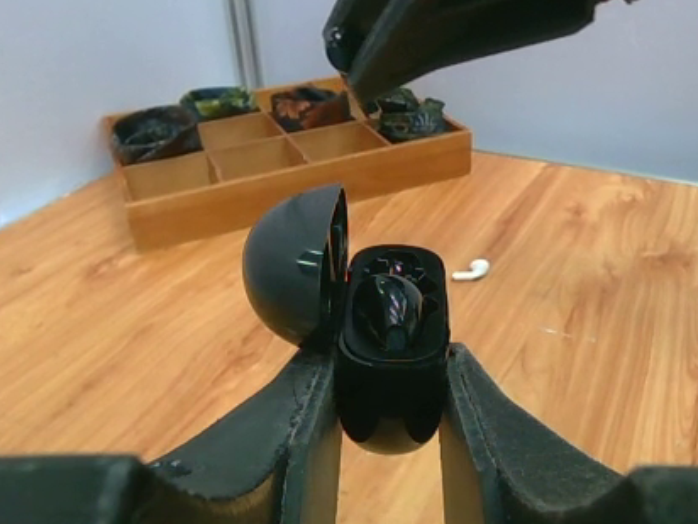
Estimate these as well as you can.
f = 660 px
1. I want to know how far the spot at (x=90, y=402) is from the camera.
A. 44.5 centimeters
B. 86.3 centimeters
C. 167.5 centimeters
A
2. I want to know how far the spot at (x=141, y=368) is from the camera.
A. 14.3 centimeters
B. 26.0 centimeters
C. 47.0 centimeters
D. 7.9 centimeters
C
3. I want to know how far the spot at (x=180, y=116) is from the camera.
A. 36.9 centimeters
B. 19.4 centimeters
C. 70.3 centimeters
C
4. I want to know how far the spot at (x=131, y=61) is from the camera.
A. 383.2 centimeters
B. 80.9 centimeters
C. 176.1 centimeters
B
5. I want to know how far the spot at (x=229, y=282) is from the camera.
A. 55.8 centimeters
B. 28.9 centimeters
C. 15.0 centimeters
A
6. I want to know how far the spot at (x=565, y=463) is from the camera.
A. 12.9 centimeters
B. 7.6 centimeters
B
